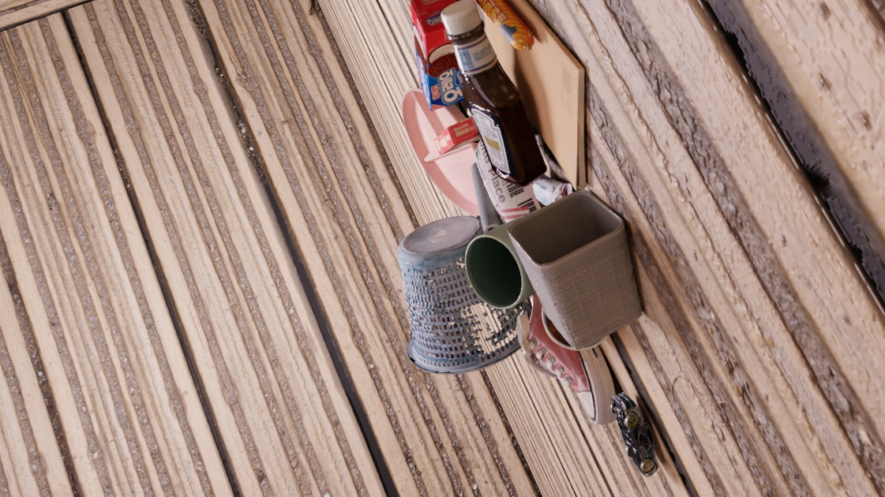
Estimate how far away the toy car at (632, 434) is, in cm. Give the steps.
Endpoints: (621, 392), (651, 475)
True size ~ 10.4 cm
Size in pixels = sqrt((651 - 621)**2 + (475 - 392)**2) = 88 px
Focal length ~ 720 px
Distance from the camera = focal length * true size / size in pixels = 720 * 10.4 / 88 = 85.1 cm
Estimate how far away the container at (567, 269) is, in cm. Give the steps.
Endpoints: (553, 202), (614, 332)
True size ~ 13.7 cm
Size in pixels = sqrt((614 - 553)**2 + (332 - 202)**2) = 144 px
Distance from the camera = focal length * true size / size in pixels = 720 * 13.7 / 144 = 68.5 cm
